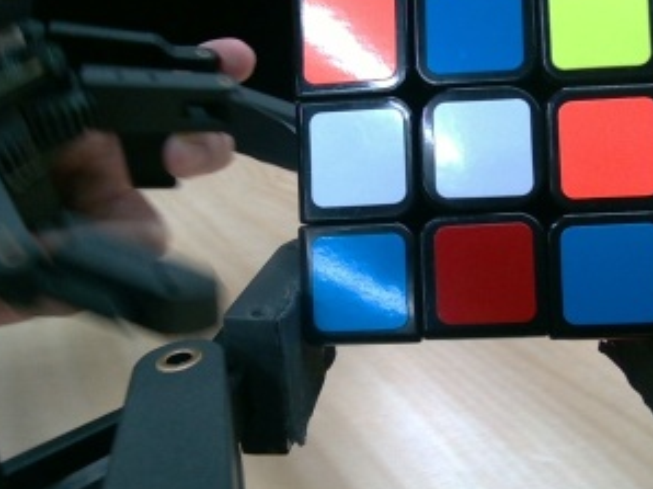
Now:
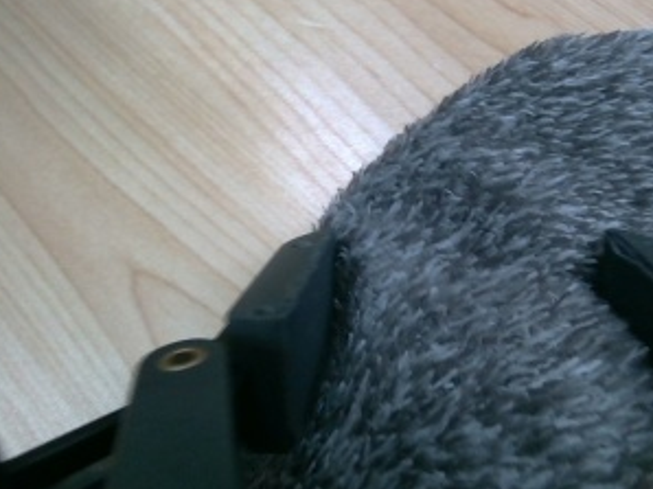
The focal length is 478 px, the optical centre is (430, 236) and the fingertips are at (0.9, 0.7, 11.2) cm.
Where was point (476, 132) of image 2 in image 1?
out of view
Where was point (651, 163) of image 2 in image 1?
out of view
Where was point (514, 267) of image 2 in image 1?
out of view
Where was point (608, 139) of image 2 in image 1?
out of view
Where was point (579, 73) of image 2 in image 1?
out of view
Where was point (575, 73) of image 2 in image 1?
out of view
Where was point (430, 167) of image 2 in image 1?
out of view
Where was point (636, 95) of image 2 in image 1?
out of view
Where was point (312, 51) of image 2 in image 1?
[545, 482]
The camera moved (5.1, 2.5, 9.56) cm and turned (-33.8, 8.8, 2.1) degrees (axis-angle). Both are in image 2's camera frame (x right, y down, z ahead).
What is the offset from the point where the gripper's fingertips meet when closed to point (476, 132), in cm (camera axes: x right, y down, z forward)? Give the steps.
Match in image 1: out of view, so can't triangulate
Depth by eye ≈ 10.7 cm
Right of the camera = (x - centre x) · depth / focal length = (476 - 430) · 10.7 / 478 = 1.0 cm
Down from the camera = (y - centre y) · depth / focal length = (132 - 236) · 10.7 / 478 = -2.3 cm
From the fingertips = (right, down, depth) - fingertips = (1.0, -2.3, 10.7) - (0.9, 0.7, 11.2) = (0.1, -3.0, -0.5) cm
Between the fingers? no
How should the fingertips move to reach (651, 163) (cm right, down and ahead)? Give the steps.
Match in image 1: out of view, so can't triangulate
Depth by eye ≈ 10.7 cm
Right of the camera = (x - centre x) · depth / focal length = (651 - 430) · 10.7 / 478 = 4.9 cm
Down from the camera = (y - centre y) · depth / focal length = (163 - 236) · 10.7 / 478 = -1.6 cm
From the fingertips = (right, down, depth) - fingertips = (4.9, -1.6, 10.7) - (0.9, 0.7, 11.2) = (4.0, -2.3, -0.5) cm
Between the fingers? no
